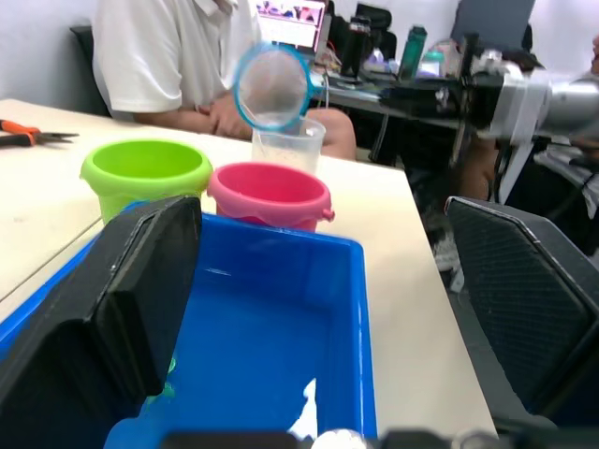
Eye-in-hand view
How far off is point x=417, y=35 from whoever took this picture in inches? Use a full sentence.
The range from the camera to point x=417, y=35 is 48.6 inches.
How far off is point x=46, y=38 from whoever took this picture in inches? Use a full sentence.
The range from the camera to point x=46, y=38 is 29.6 inches.
How far off is point x=449, y=311 from whoever took this picture in inches? Use a full sentence.
The range from the camera to point x=449, y=311 is 14.5 inches.
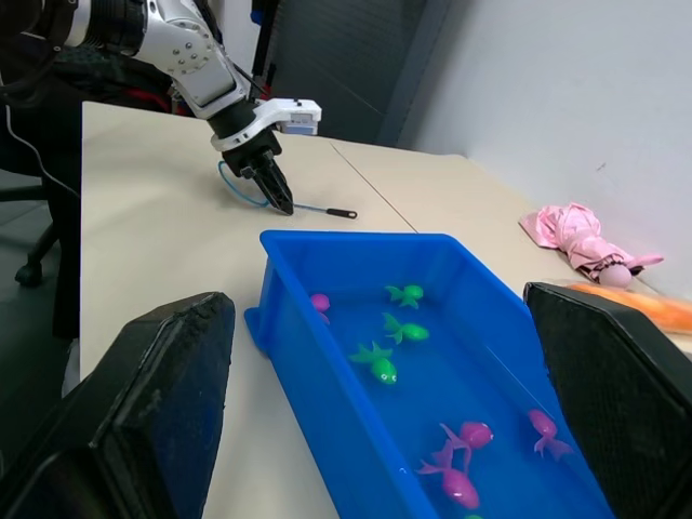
How far off is point x=295, y=236 from whoever took this picture in inches? Use a full sentence.
The range from the camera to point x=295, y=236 is 12.2 inches.
How far off is point x=627, y=268 from whoever took this picture in inches? Use a full sentence.
The range from the camera to point x=627, y=268 is 26.2 inches.
How far off is point x=275, y=456 from whoever took this picture in inches? Use a full sentence.
The range from the camera to point x=275, y=456 is 10.2 inches.
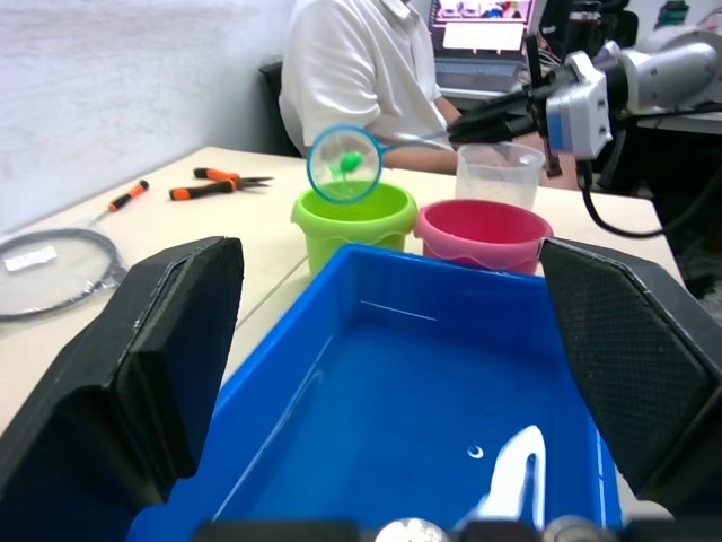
How far off is point x=658, y=273 from whoever took this picture in inches? Use a full sentence.
The range from the camera to point x=658, y=273 is 2.7 inches.
How far off is point x=615, y=49 from whoever took this picture in inches? Use a full sentence.
The range from the camera to point x=615, y=49 is 13.9 inches.
How far off is point x=608, y=54 from whoever took this picture in inches? Use a full sentence.
The range from the camera to point x=608, y=54 is 13.8 inches.
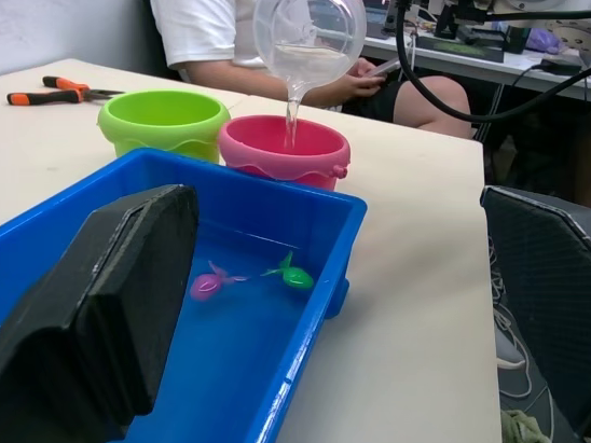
How far off is point x=299, y=354 from whoever took this picture in inches? Use a full sentence.
The range from the camera to point x=299, y=354 is 7.8 inches.
How far off is point x=317, y=288 from whoever took this picture in inches? Use a full sentence.
The range from the camera to point x=317, y=288 is 9.0 inches.
How far off is point x=312, y=72 from whoever took this picture in inches? Use a full sentence.
The range from the camera to point x=312, y=72 is 13.1 inches.
